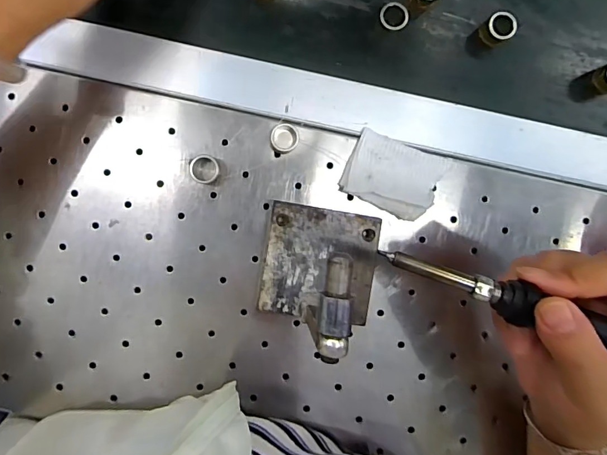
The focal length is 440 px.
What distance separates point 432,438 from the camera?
0.351m

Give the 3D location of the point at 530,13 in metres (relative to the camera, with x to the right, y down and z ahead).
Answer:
(0.175, -0.167, 0.341)

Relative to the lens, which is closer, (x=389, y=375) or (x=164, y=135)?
(x=164, y=135)

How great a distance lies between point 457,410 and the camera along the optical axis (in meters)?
0.351

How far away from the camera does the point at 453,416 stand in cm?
35.1

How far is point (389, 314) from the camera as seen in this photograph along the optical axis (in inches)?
13.40

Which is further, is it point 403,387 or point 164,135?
point 403,387

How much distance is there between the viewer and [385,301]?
34.0cm

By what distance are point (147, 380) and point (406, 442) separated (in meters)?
0.195

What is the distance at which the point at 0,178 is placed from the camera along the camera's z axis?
300 mm

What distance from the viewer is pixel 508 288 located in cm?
23.0

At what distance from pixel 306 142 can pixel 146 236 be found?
0.137 metres

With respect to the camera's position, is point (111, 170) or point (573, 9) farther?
point (573, 9)

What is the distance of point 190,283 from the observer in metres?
0.321

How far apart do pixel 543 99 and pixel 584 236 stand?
0.109 meters

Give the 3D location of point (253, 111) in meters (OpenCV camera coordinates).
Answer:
(-0.039, -0.087, 0.318)

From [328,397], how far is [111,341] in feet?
0.539

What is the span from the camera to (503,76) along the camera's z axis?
0.346 meters

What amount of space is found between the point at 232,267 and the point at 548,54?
0.967 ft

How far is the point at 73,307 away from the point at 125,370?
0.060 meters

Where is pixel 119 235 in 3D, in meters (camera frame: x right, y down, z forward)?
(-0.136, 0.005, 0.313)
